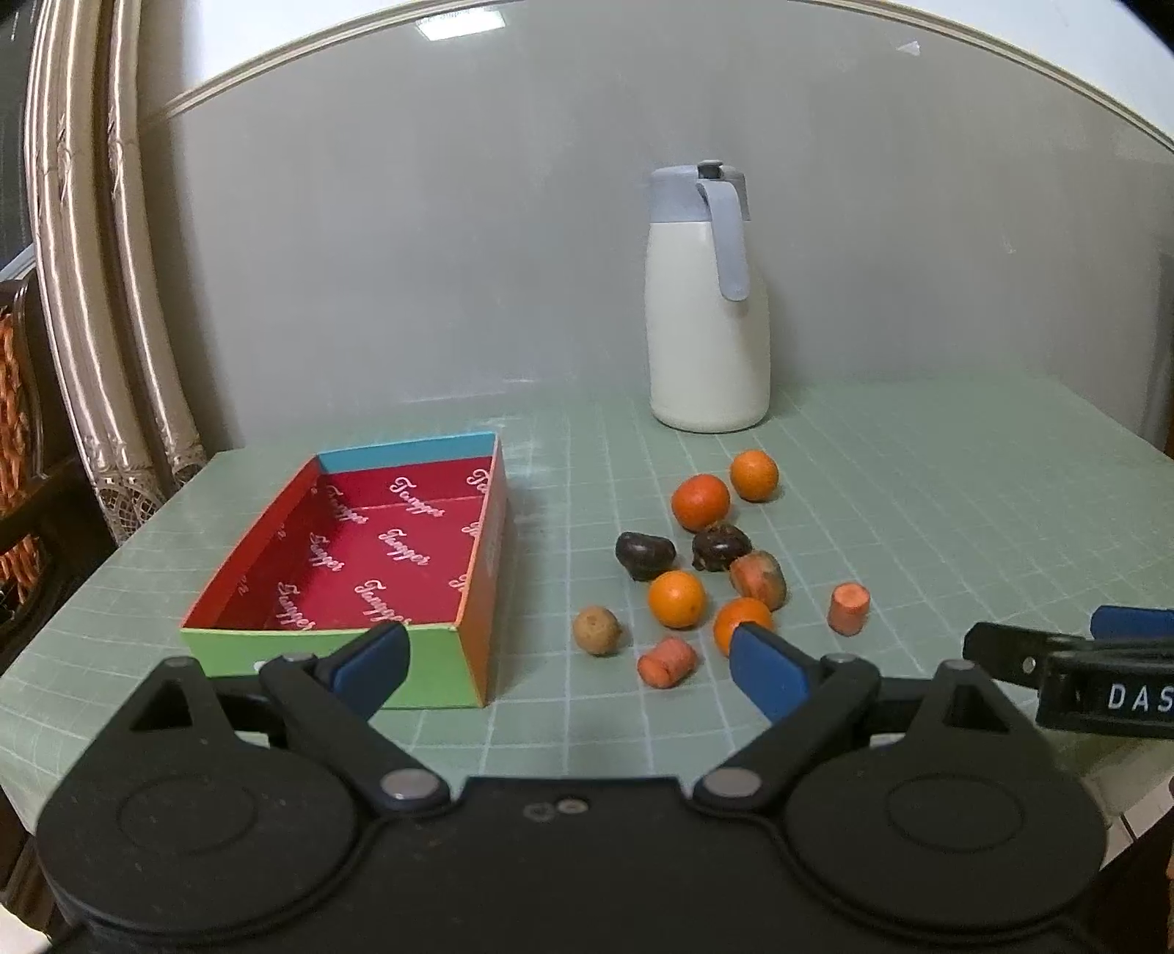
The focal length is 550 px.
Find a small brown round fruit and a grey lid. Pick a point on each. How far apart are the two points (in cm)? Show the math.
Small brown round fruit: pixel (596, 627), depth ~ 27.2 cm
Grey lid: pixel (674, 197), depth ~ 43.7 cm
Difference across the image ~ 34.6 cm
Depth difference = 43.7 - 27.2 = 16.5 cm
Distance = sqrt(difference across the image**2 + depth difference**2) = sqrt(34.6**2 + 16.5**2) = 38.3 cm
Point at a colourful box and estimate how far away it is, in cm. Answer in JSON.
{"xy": [385, 531], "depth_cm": 41.1}
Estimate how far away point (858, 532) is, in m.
0.35
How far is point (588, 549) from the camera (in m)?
0.37
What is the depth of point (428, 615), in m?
0.32
